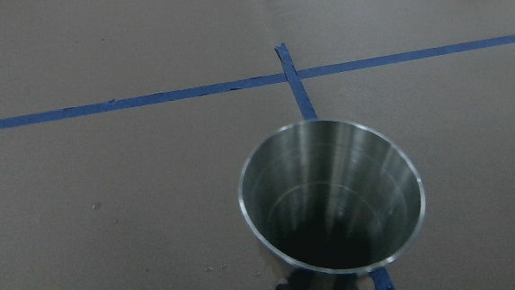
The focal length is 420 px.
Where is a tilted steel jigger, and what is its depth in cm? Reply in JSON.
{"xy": [332, 194], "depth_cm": 21.0}
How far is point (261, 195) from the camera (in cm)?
19.1
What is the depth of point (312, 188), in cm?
20.8
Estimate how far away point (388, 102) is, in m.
0.31
